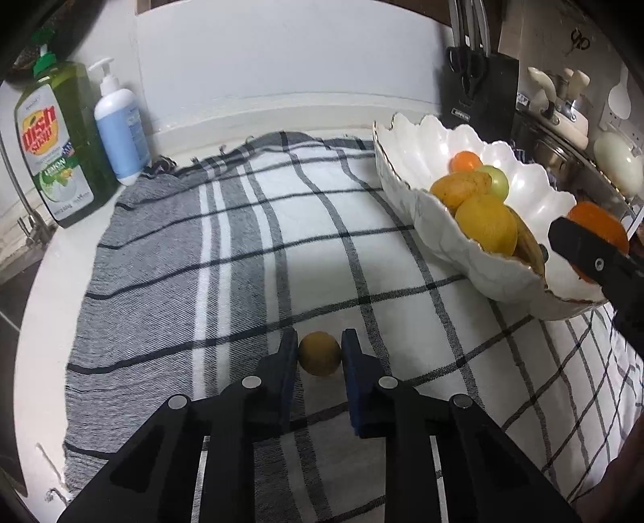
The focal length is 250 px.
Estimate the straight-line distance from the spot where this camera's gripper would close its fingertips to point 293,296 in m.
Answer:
0.039

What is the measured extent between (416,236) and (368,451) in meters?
0.171

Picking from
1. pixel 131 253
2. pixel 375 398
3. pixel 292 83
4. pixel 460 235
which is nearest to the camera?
pixel 375 398

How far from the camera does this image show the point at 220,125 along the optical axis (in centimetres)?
29.4

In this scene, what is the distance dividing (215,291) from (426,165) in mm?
264

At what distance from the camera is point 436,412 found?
6.2cm

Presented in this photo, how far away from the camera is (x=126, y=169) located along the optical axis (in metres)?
0.232

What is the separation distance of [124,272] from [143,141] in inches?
7.92

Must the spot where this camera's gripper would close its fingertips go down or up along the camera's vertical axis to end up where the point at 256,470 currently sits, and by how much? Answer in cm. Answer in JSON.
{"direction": "down", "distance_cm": 6.5}

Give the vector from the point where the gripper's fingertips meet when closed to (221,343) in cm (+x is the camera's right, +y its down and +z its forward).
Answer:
(-5.9, 0.8, 0.6)

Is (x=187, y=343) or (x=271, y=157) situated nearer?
(x=187, y=343)

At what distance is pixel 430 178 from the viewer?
0.254 meters

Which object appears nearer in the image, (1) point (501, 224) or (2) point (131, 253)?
(1) point (501, 224)

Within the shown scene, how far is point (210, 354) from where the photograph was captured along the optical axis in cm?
13.1

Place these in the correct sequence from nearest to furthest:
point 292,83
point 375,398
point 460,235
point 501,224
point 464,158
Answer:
point 375,398, point 460,235, point 501,224, point 464,158, point 292,83

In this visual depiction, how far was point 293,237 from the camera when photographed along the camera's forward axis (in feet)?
0.634

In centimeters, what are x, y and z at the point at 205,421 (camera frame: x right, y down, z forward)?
(-3.5, 4.5, 6.0)

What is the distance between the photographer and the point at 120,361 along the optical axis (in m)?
0.117

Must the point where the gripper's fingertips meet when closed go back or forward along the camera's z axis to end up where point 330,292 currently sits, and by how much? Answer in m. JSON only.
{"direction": "forward", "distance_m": 0.034}

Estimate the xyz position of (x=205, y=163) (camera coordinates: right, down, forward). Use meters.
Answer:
(-0.132, -0.129, 0.247)

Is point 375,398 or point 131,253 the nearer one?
point 375,398

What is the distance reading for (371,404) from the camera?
2.69 inches

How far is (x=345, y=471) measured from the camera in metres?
0.096

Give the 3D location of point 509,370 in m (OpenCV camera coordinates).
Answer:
(0.136, 0.069, 0.128)

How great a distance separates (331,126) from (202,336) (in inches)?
14.46

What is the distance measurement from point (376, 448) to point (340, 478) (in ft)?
0.083

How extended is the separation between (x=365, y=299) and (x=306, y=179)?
150mm
